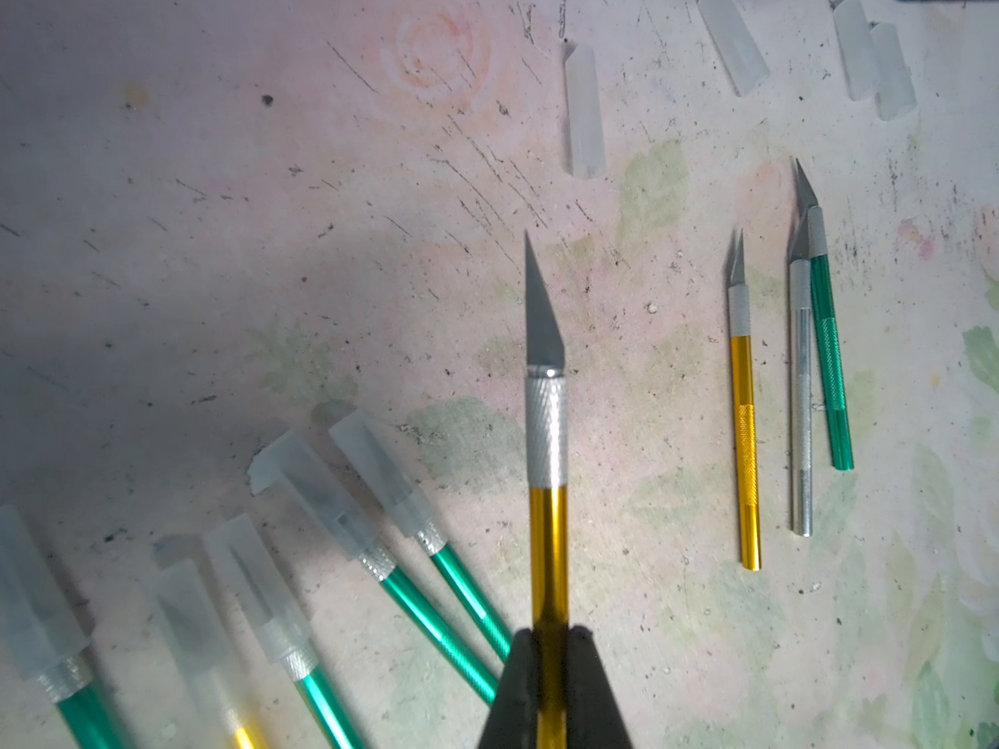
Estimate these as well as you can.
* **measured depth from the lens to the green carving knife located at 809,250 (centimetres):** 19.3
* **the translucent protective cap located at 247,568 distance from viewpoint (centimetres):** 12.5
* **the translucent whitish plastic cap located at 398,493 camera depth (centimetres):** 13.6
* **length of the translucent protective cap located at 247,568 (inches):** 1.6
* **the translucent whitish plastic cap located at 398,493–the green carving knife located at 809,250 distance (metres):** 0.192
